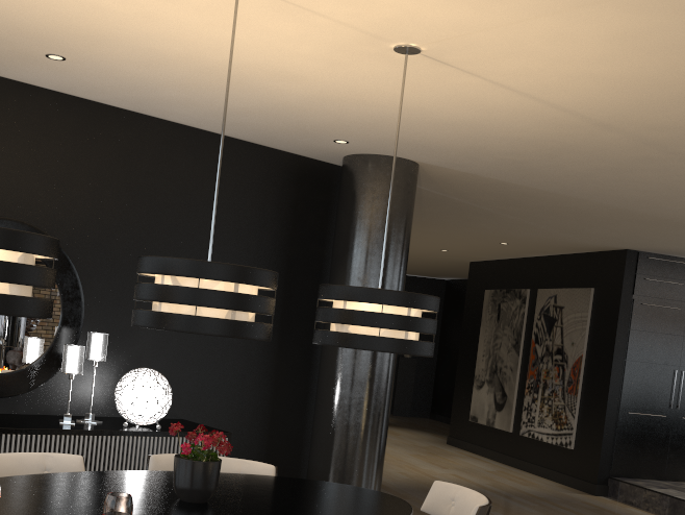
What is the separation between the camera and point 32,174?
552 centimetres

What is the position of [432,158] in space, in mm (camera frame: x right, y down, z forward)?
(615, -667, 6523)

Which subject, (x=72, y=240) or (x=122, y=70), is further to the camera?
(x=72, y=240)

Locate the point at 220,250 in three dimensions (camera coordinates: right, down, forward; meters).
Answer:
(-0.85, -0.05, 6.40)

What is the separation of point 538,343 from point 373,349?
8.22m

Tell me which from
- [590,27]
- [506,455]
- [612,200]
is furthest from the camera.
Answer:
[506,455]

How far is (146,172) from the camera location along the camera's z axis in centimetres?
603

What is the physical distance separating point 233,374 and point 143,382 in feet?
3.78

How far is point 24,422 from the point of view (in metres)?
5.09

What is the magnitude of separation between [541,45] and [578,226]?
5326 millimetres

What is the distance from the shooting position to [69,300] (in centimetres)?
564

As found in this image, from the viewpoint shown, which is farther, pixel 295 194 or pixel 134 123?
pixel 295 194

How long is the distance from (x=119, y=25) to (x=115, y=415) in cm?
266

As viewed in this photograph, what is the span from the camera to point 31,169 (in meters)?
5.51

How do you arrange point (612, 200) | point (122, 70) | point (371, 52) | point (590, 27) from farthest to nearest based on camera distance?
point (612, 200)
point (122, 70)
point (371, 52)
point (590, 27)

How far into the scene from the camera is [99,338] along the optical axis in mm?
5496

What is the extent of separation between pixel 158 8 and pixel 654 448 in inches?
327

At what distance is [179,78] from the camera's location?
5.06m

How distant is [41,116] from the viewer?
5.56 m

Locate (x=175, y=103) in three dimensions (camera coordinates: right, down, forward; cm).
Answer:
(-101, -92, 565)

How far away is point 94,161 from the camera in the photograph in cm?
579

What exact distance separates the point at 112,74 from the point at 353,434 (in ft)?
9.52

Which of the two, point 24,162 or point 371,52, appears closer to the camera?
point 371,52
